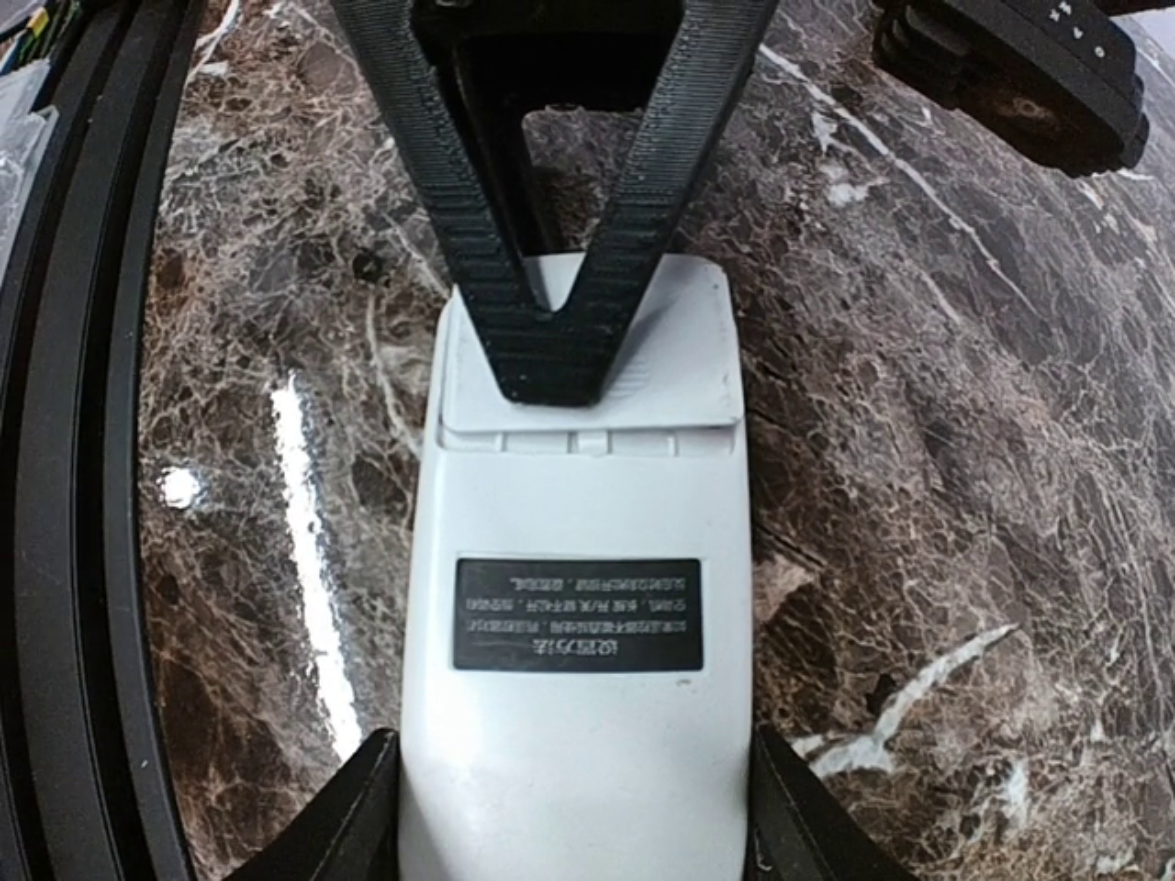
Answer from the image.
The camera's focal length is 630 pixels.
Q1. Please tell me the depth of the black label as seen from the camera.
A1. 9.0 cm

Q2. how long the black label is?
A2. 3.7 cm

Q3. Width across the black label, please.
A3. 1.6 cm

